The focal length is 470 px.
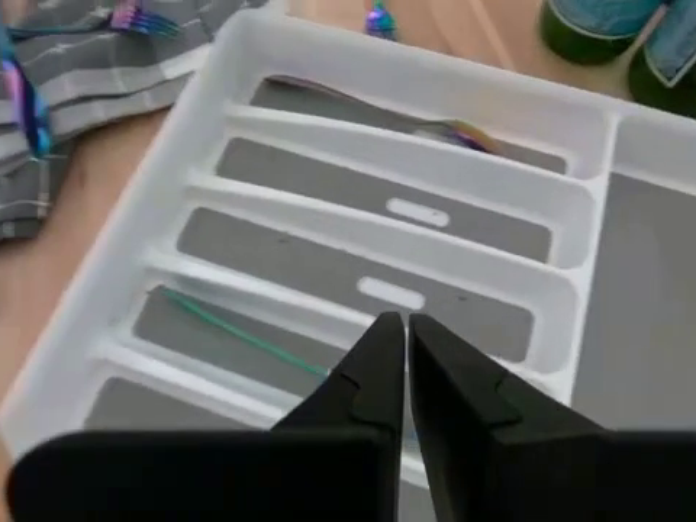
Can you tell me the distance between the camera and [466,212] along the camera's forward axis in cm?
33.3

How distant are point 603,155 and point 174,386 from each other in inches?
12.33

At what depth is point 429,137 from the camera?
0.348 metres

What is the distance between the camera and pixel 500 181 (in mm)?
320

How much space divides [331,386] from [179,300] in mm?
262

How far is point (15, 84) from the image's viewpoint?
1.096 ft

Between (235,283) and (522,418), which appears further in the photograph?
(235,283)

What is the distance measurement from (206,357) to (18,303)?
14.5 centimetres

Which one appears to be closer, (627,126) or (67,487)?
(67,487)

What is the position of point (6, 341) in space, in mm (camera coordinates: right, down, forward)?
(-228, 54, 317)

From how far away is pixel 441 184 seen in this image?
1.099 feet

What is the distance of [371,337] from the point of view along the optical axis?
9.0 cm

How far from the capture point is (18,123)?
328 mm

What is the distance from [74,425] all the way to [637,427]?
1.116 feet

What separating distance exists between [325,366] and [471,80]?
22.1cm

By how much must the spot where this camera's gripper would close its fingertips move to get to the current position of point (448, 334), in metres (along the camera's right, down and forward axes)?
(0.006, -0.004, -0.017)

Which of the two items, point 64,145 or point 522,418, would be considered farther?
point 64,145

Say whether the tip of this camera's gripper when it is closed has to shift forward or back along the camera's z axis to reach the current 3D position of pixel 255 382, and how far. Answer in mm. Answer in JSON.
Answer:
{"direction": "forward", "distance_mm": 182}

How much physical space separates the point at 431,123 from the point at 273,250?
0.153 metres

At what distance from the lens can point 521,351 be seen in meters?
0.294

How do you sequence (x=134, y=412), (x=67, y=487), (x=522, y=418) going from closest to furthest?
(x=67, y=487) → (x=522, y=418) → (x=134, y=412)

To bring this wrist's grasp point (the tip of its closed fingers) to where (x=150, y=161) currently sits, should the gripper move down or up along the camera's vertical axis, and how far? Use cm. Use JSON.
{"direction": "up", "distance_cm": 8.1}

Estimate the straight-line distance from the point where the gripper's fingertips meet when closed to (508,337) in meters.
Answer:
0.214

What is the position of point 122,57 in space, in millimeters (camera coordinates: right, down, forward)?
(-171, -155, 358)

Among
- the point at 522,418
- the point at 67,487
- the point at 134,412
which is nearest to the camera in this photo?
the point at 67,487

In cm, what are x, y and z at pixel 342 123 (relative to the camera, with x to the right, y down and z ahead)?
(-0.3, -9.8, 33.3)

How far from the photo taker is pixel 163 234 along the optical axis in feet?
1.042
